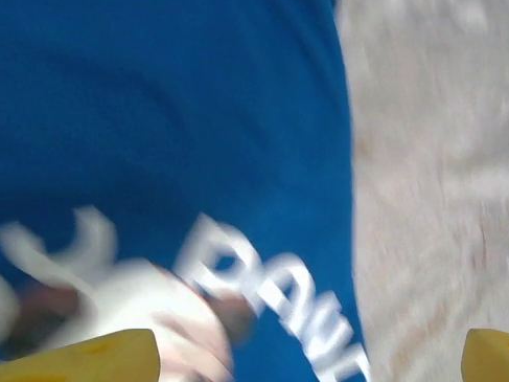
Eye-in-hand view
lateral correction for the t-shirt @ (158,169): left
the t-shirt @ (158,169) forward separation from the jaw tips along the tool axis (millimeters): 83
